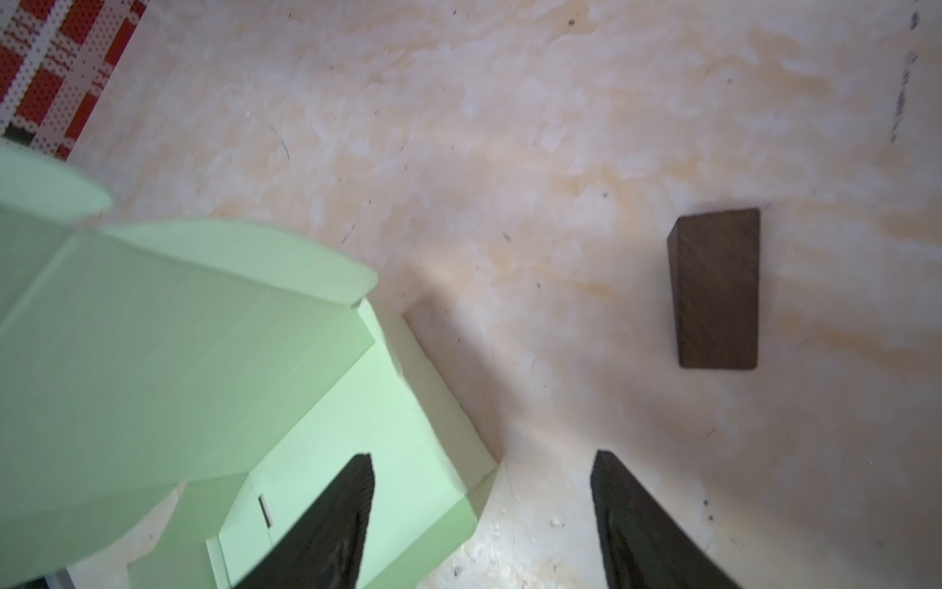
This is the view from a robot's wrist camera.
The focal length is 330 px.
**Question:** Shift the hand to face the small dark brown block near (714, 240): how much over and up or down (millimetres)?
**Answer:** 102 millimetres right and 41 millimetres up

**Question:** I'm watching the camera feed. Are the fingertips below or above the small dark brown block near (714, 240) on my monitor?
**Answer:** below

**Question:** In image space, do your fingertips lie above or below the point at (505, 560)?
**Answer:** above

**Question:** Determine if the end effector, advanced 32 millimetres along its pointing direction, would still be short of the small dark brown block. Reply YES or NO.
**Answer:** YES

